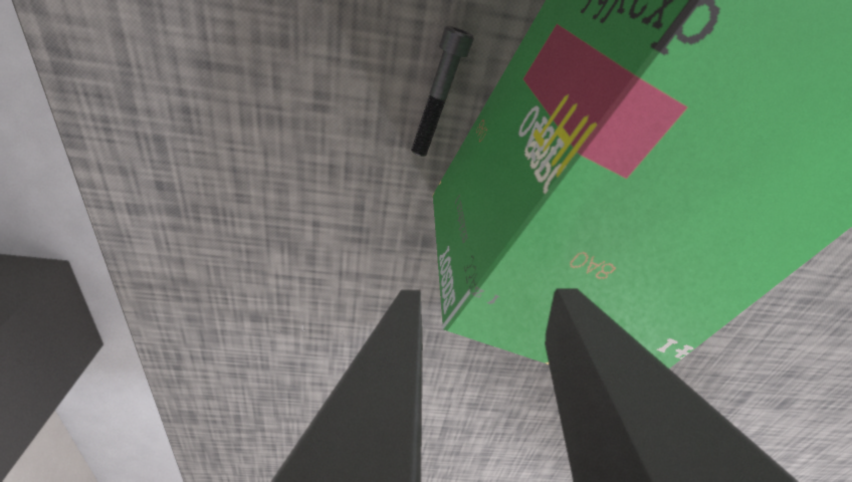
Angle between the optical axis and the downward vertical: 36 deg
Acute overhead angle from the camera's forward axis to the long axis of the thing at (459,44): 20 deg
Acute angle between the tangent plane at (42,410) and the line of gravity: 0 deg
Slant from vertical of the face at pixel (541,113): 0 deg
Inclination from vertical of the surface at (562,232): 90 deg
